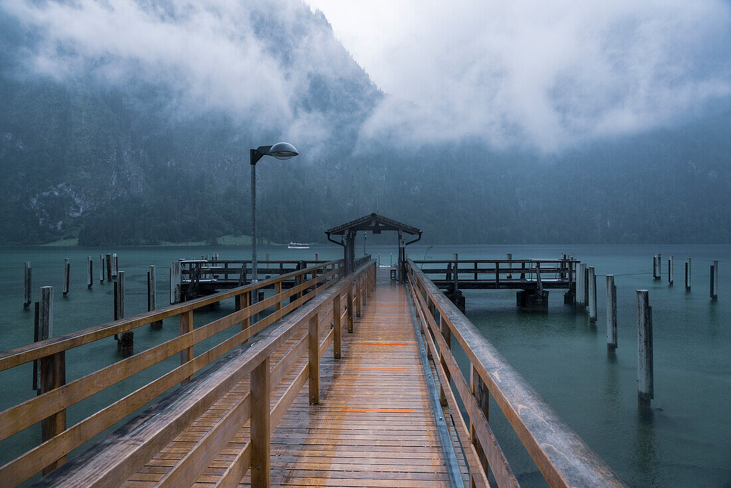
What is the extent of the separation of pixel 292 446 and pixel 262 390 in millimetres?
1516

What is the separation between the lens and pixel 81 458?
3.36 ft

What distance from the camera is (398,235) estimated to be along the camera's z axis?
17.5 metres

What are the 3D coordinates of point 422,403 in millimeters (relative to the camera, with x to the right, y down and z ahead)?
(615, 1724, 4391)

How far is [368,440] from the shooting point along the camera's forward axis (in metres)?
3.53

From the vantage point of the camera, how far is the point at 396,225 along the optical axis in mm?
16781

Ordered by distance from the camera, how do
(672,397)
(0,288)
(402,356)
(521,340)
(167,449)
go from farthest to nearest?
(0,288) → (521,340) → (672,397) → (402,356) → (167,449)

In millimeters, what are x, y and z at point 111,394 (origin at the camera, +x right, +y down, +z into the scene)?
(-6258, 3716, 10008)

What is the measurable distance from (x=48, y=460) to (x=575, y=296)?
79.2 feet

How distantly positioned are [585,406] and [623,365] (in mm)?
4063

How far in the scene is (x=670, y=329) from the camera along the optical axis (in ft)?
60.7

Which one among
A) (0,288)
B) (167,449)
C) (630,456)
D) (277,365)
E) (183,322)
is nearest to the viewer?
(277,365)

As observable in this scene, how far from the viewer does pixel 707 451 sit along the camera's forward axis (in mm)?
7715

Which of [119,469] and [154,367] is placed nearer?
[119,469]

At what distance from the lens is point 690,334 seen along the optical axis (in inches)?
683

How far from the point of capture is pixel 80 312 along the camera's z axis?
73.9 feet

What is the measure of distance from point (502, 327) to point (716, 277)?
62.2 feet

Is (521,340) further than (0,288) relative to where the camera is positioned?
No

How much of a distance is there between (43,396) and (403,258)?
16.9m

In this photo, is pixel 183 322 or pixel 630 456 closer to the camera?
pixel 183 322

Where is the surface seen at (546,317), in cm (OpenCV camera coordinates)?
(900, 365, 2016)

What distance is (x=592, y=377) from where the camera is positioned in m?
11.9

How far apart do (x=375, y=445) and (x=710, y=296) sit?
106 ft
